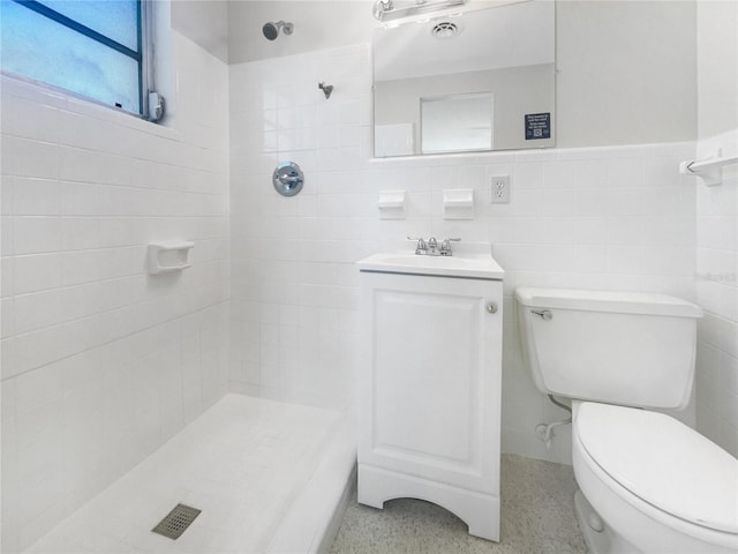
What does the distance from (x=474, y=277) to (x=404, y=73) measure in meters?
1.10

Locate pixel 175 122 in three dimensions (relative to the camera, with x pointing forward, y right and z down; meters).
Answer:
(1.56, -0.87, -0.70)

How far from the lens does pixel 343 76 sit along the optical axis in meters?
1.70

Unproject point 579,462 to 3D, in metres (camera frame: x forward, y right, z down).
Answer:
(0.98, 0.60, 0.53)

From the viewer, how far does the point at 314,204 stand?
1777 millimetres

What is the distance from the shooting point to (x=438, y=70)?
158 centimetres

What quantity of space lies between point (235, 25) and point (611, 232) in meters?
2.11

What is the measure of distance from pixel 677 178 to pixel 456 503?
148 cm

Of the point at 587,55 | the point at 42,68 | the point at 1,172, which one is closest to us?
the point at 1,172

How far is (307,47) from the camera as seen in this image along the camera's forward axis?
68.9 inches

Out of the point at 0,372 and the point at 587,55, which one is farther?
the point at 587,55

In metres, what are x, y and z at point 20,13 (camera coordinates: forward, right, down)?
(1.09, -1.10, -0.83)

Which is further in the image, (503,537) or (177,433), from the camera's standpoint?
(177,433)

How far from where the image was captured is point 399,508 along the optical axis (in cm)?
130

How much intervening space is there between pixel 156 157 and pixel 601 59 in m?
1.88

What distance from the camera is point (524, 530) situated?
1202 mm

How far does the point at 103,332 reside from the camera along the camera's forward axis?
1.27 m

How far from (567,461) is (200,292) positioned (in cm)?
189

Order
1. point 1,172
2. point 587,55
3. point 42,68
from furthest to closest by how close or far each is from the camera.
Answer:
point 587,55
point 42,68
point 1,172

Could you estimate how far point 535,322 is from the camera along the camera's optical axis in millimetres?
1292

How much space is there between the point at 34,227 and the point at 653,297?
210 cm

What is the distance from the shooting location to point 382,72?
1.64 m

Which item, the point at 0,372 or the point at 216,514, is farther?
the point at 216,514
